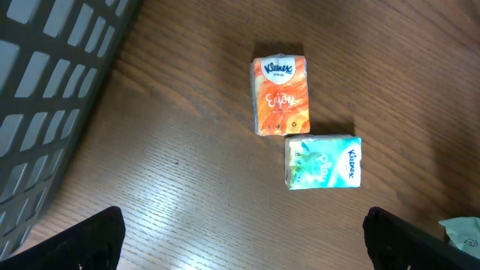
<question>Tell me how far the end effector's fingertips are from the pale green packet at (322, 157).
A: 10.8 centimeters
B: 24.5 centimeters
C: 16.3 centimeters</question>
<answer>C</answer>
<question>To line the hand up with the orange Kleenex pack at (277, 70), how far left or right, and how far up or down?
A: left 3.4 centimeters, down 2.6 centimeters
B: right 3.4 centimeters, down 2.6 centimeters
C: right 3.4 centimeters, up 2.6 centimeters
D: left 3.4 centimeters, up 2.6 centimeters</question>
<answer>C</answer>
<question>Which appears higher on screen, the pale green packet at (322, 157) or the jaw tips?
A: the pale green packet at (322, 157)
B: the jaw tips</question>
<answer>A</answer>
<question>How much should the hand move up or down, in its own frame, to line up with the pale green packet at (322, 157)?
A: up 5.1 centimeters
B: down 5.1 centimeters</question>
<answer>B</answer>
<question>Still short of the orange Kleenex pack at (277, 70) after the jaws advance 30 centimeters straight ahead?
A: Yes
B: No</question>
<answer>B</answer>
